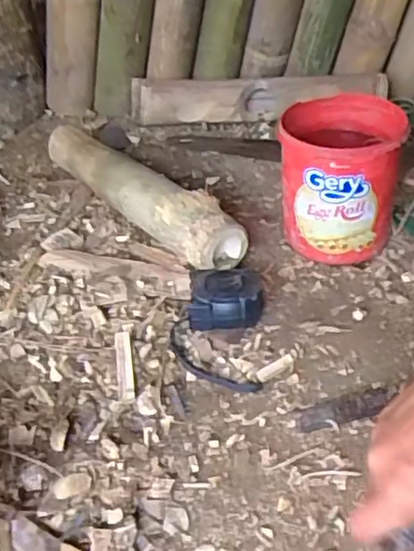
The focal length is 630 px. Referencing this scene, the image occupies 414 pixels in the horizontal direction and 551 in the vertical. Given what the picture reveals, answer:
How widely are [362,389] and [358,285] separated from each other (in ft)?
0.51

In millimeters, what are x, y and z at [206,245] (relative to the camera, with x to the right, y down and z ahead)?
(-1, -34, 703)

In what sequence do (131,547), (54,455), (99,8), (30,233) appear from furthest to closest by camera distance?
(99,8) → (30,233) → (54,455) → (131,547)

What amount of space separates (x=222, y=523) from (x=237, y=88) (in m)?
0.67

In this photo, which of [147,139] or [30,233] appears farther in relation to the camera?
[147,139]

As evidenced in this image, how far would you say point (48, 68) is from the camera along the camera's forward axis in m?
1.00

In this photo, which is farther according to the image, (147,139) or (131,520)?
(147,139)

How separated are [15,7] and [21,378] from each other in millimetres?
583

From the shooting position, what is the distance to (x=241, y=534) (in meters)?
0.51

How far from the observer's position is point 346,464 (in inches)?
21.82

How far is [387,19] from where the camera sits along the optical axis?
964mm

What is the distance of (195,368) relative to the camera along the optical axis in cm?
64.3

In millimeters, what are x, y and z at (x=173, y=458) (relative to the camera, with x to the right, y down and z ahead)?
(-30, 162, 562)

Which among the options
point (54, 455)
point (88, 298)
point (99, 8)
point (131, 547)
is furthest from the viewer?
point (99, 8)

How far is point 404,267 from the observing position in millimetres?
750

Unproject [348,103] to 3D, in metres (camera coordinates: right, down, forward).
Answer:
(0.170, -0.207, 0.758)

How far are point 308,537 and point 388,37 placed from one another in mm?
776

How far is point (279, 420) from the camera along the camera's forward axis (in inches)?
23.22

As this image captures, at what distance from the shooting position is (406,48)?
3.284 ft

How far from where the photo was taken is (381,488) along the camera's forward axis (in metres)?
0.37

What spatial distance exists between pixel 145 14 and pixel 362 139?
0.39 metres

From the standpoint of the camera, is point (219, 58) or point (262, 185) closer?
point (262, 185)

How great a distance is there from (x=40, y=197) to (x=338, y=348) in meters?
0.47
